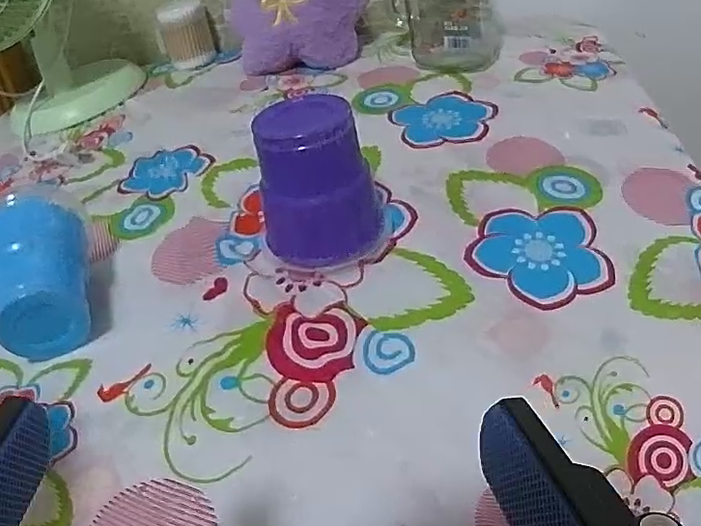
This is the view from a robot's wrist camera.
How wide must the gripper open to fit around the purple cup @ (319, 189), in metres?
0.058 metres wide.

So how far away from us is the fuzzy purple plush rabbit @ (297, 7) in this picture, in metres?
Its depth is about 0.538 metres.

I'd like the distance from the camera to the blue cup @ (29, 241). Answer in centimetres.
Estimated at 30.5 centimetres.

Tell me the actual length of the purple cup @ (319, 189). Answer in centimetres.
Around 9.1 centimetres long.

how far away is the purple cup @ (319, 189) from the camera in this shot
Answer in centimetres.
The camera is 29.6 centimetres from the purple cup @ (319, 189).

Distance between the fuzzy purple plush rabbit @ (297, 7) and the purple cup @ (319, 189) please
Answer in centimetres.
About 31.3 centimetres, straight-line.

